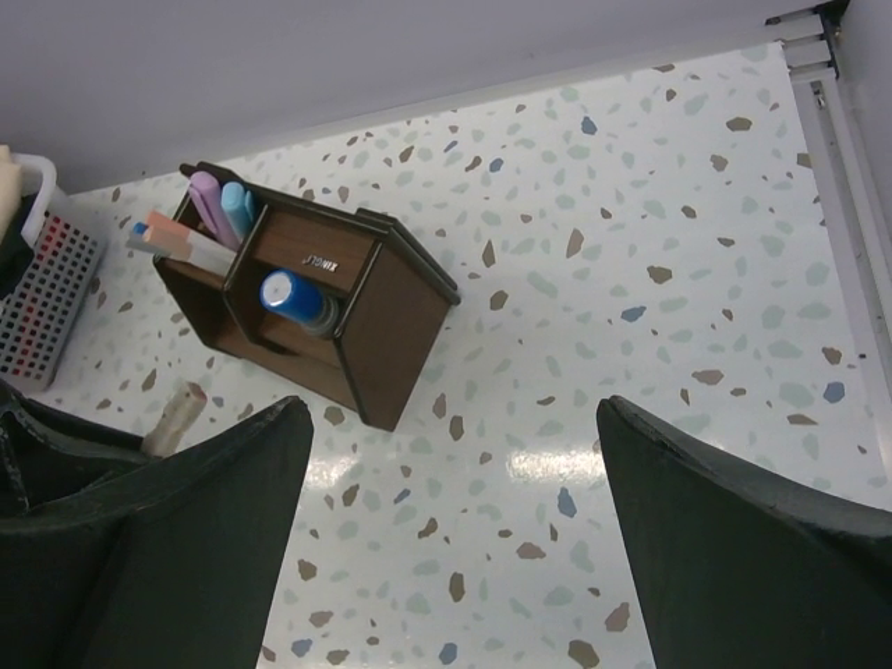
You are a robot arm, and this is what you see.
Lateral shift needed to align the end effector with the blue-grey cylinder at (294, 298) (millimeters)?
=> 102 mm to the left.
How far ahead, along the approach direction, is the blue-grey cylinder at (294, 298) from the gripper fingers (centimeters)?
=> Approx. 16 cm.
